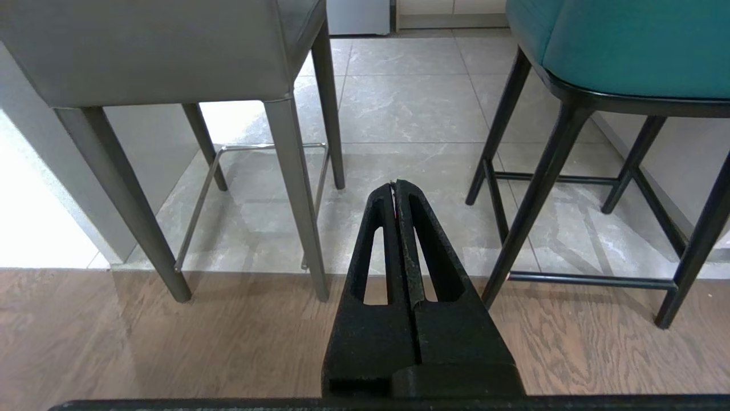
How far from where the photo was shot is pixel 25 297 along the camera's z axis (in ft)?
2.995

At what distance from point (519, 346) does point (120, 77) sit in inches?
33.93

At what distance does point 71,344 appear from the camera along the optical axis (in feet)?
2.691

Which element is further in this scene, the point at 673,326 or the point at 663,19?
the point at 673,326

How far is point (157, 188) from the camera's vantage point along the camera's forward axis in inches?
44.08

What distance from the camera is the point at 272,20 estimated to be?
0.454 metres

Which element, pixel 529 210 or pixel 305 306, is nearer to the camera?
pixel 529 210

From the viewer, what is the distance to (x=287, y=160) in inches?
23.85

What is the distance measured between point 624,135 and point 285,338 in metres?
1.211

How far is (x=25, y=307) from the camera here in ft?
2.923

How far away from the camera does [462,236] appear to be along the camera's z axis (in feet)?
3.317

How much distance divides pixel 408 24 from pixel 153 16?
1.994 metres

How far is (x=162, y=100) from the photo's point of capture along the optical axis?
52.6cm

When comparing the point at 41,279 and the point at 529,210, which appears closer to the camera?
the point at 529,210

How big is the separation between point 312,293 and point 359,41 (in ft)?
5.409

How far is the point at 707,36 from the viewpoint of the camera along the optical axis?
0.390 metres

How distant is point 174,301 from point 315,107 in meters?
0.965

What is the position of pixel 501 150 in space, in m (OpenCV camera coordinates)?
(0.475, -0.202, 1.298)

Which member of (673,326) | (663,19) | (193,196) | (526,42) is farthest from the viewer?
(193,196)

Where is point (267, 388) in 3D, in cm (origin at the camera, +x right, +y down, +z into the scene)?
(-19.8, 36.4, 74.3)

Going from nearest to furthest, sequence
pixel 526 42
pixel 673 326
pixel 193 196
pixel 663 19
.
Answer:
pixel 663 19 → pixel 526 42 → pixel 673 326 → pixel 193 196

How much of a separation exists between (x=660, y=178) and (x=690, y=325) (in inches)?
15.39

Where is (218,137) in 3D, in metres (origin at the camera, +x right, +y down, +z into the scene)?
(-0.568, -0.272, 1.422)
